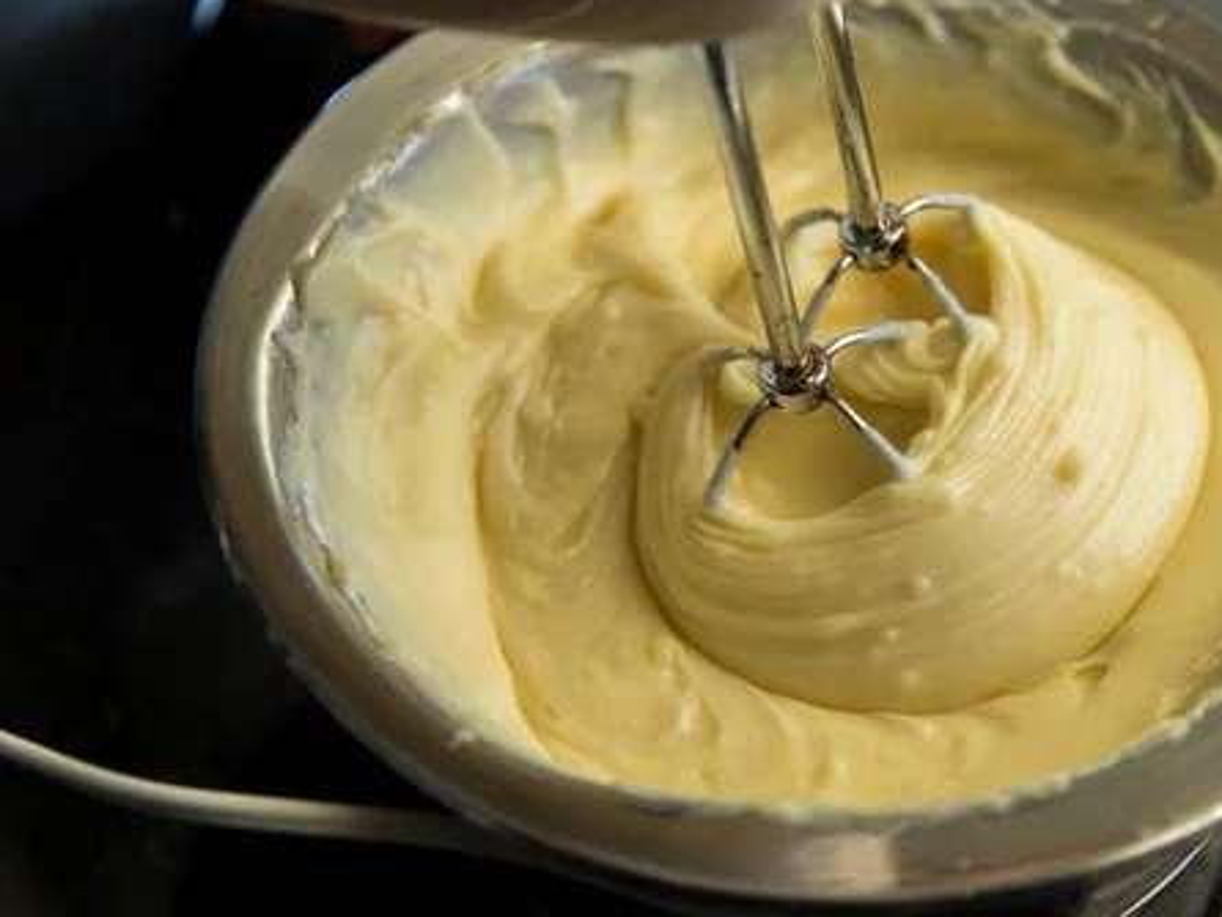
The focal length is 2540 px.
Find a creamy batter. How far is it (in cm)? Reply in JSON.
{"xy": [816, 555], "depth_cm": 48.6}
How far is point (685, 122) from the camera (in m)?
0.583
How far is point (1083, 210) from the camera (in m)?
0.578
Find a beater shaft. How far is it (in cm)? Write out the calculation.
Position in the image: (753, 215)
Edge pixels: (712, 42), (794, 374)
Size in the image = √((794 − 712)² + (374 − 42)²) = 342 px
Physical size ≈ 6.1 cm
Distance = focal length × physical size ÷ size in the image = 2540 × 6.1 ÷ 342 = 45.3 cm
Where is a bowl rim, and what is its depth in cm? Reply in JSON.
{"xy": [855, 846], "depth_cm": 42.5}
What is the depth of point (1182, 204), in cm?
55.9
